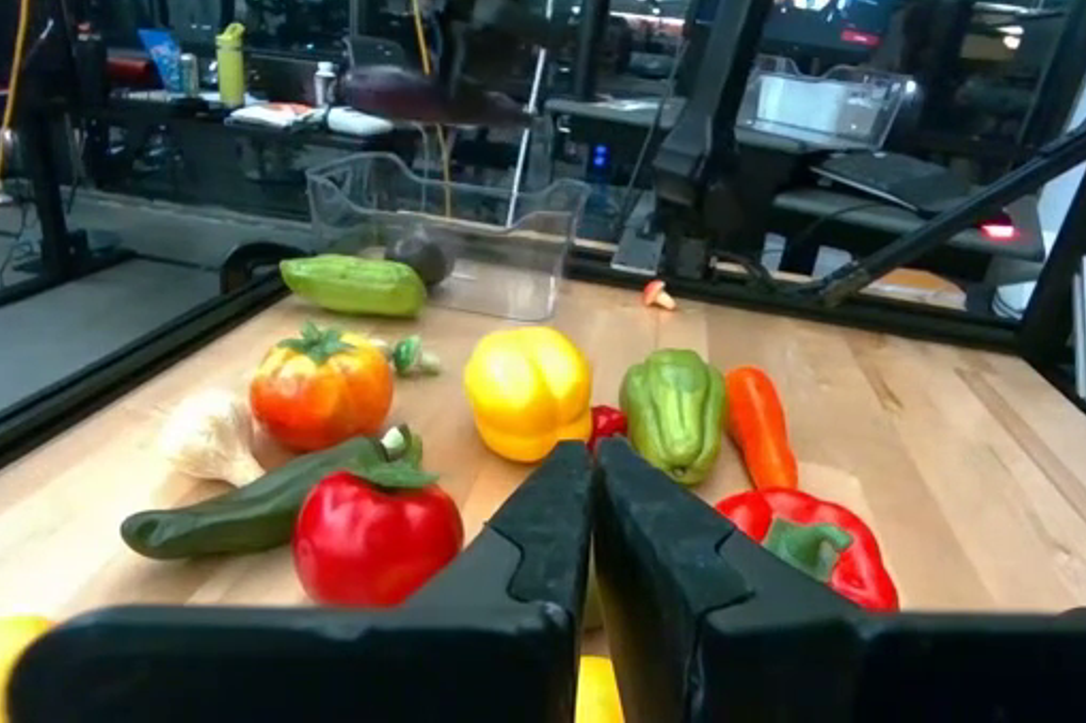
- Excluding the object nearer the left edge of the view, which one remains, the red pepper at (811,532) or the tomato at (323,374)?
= the red pepper
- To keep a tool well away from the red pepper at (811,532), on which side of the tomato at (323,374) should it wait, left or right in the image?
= left
